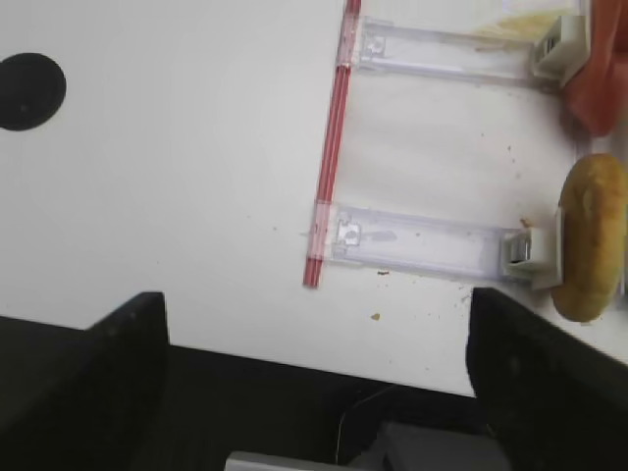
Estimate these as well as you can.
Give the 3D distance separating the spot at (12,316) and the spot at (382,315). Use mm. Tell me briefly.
232 mm

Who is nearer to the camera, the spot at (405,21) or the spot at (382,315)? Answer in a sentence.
The spot at (382,315) is in front.

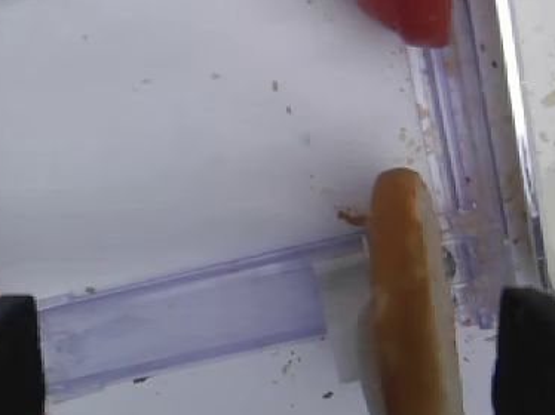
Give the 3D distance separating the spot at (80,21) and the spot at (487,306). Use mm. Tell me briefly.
164 mm

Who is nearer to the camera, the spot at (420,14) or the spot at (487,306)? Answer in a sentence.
The spot at (420,14) is in front.

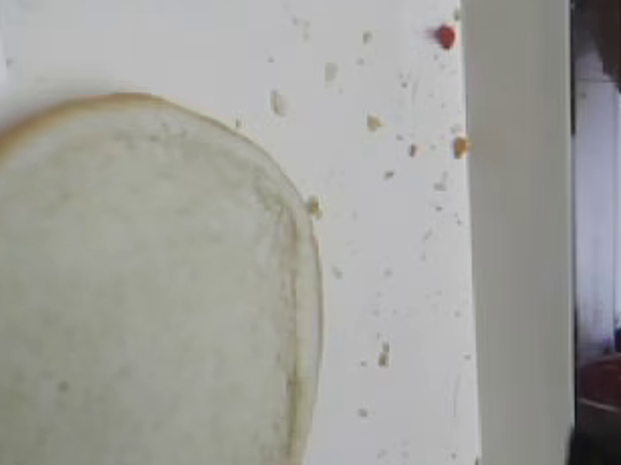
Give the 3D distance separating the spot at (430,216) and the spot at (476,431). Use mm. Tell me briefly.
70 mm

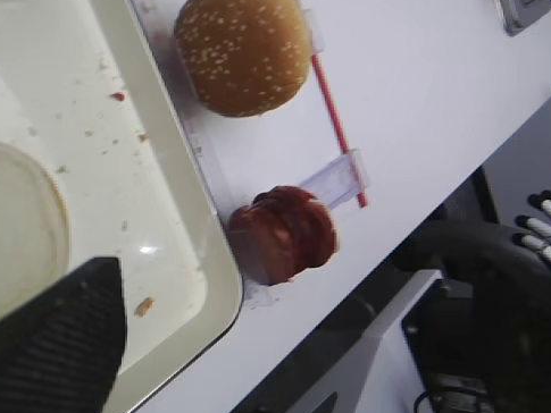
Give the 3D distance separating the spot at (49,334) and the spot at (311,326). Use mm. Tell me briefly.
370 mm

